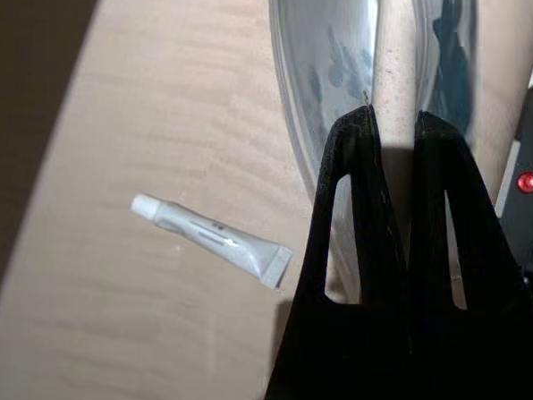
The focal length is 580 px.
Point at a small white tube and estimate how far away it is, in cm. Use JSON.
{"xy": [260, 257], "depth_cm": 25.9}
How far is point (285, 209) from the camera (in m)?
0.262
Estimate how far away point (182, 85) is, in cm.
27.2
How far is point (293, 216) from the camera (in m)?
0.262
